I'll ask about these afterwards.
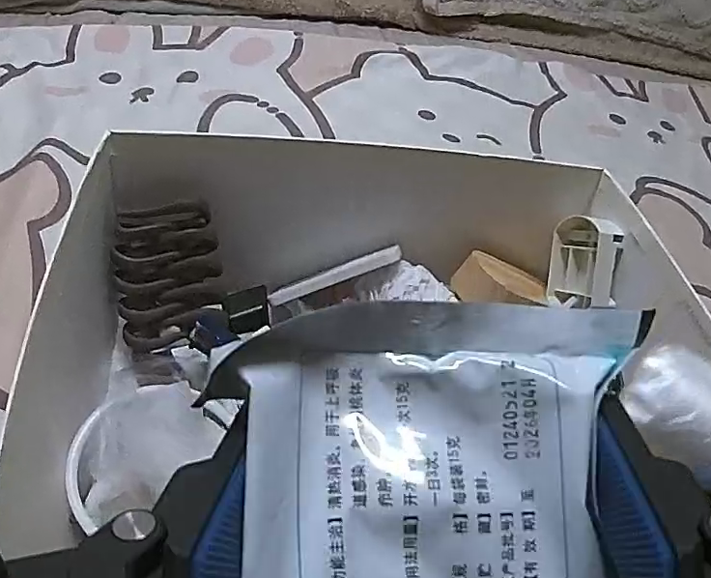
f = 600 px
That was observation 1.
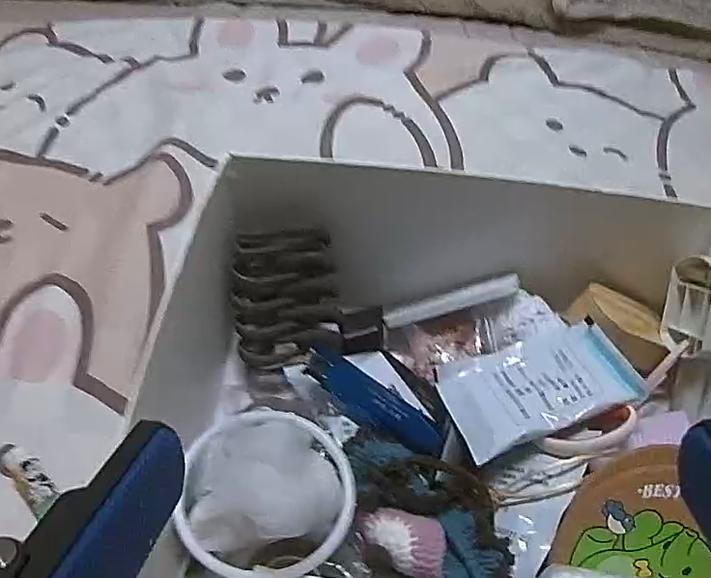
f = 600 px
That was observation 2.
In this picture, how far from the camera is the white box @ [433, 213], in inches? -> 12.9 in
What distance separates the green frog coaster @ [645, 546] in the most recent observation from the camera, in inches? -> 8.8 in
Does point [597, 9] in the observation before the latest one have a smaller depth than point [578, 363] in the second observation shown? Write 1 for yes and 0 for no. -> 0
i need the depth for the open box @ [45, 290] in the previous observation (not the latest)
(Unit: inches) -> 8.3 in
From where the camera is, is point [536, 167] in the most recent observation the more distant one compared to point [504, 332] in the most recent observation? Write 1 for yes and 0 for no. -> 1
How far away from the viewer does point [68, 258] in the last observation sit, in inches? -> 16.3 in
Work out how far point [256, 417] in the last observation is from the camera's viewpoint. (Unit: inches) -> 10.5 in
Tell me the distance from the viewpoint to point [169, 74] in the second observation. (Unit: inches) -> 22.9 in
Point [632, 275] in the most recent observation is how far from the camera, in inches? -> 13.6 in
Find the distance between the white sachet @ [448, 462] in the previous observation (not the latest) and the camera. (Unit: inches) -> 4.0 in
